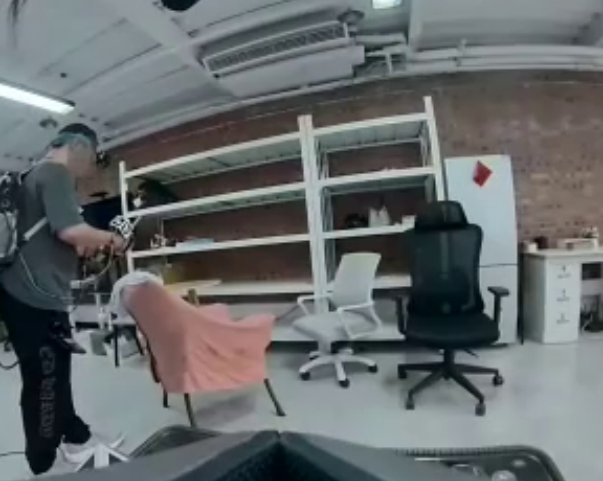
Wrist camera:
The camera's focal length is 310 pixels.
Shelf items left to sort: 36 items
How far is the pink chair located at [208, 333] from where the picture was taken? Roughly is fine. Roughly 1.3 m.
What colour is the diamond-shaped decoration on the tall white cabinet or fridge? Red.
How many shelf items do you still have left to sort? 36 items.
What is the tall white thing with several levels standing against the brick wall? It is a shelving unit.
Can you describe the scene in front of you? I see an indoor workspace with a brick wall, tall white shelves and several chairs on a pale floor. A person wearing a cap and a backpack stands on the left, holding something in front of them. A white cabinet or fridge and a small desk with drawers are on the right.
